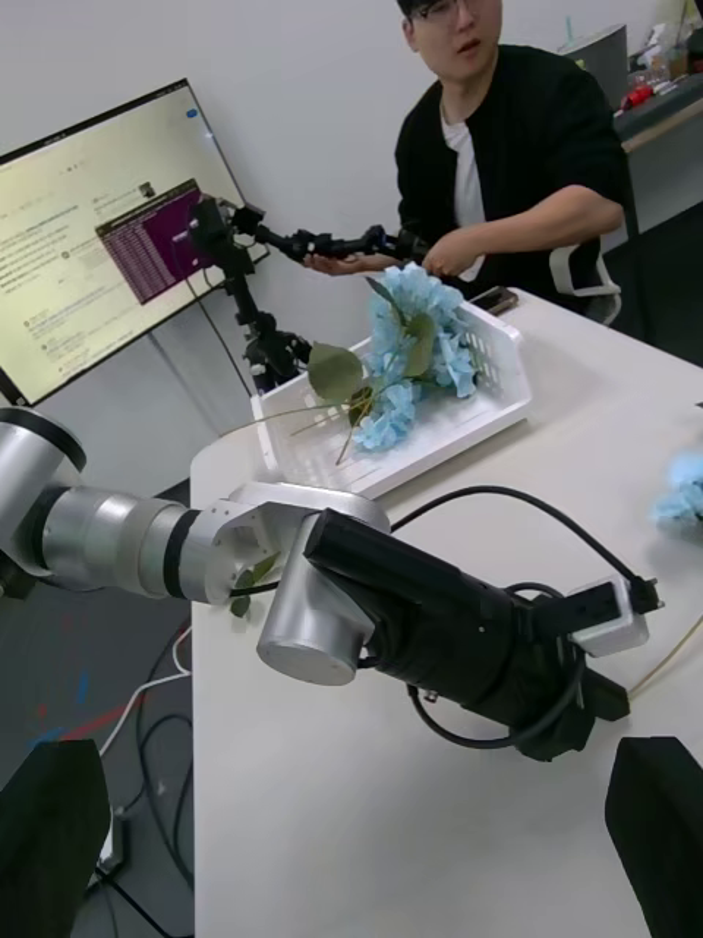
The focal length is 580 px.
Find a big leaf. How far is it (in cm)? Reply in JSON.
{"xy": [330, 373], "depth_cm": 92.9}
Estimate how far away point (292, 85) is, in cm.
208.6
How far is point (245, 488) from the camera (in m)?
0.428
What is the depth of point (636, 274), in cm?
193.2
